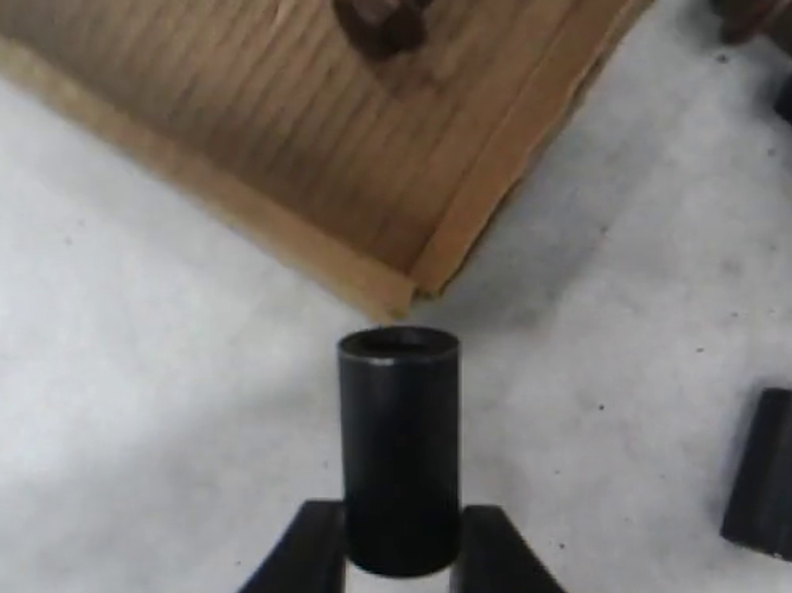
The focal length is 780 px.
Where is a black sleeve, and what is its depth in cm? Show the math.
Location: (397, 431)
Edges: (398, 327), (398, 577)
Apparent size = 577 - 327 = 250 px
Physical size ≈ 3.7 cm
Depth = focal length · physical size / apparent size = 780 · 3.7 / 250 = 11.5 cm
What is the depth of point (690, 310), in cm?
17.0
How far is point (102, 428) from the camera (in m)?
0.16
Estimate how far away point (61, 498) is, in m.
0.15
